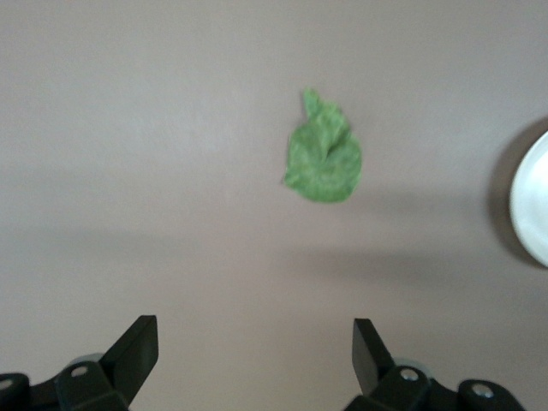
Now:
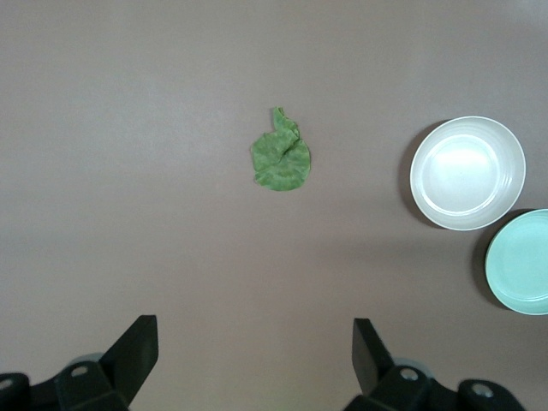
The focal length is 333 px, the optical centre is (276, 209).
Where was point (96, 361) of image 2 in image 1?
on the gripper
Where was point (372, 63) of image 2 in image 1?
[464, 20]
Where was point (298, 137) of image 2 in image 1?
[346, 127]
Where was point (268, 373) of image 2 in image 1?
out of view
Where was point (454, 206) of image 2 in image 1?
out of view
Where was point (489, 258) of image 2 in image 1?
out of view
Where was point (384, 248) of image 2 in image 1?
[461, 293]
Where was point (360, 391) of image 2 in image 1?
on the gripper
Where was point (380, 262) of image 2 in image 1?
[453, 312]
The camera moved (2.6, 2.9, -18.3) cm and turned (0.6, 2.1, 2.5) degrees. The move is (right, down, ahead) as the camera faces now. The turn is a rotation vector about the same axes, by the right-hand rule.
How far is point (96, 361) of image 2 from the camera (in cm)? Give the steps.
In image 1: it moves with the camera, so can't triangulate
Estimated depth ~ 11.2 cm
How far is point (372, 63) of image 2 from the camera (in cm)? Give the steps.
In image 1: (464, 20)
Lens distortion: small
Without the rotation = (464, 20) rotated by (-0.6, -2.1, -2.5) degrees = (439, 21)
Disparity in x = 439 - 372 = 67 px
Pixels from centre = 439 - 276 = 163 px
Depth = (focal length * move right - pixels from centre * move ahead) / disparity = (333 * 2.6 - 163 * (-18.3)) / 67 = (865.8 - (-2982.9)) / 67 = 3848.7 / 67 = 57.4 cm
